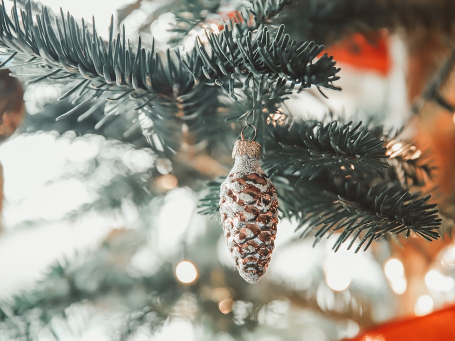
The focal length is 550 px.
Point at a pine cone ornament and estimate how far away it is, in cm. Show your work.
Position in the image: (249, 212)
Edges: (244, 139), (252, 283)
Size in pixels = √((252 − 244)² + (283 − 139)²) = 144 px
Actual size ≈ 7.4 cm
Distance from the camera = focal length × actual size ÷ size in pixels = 550 × 7.4 ÷ 144 = 28.3 cm
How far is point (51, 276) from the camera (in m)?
0.411
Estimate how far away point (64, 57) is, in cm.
27.3
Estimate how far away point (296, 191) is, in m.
0.326
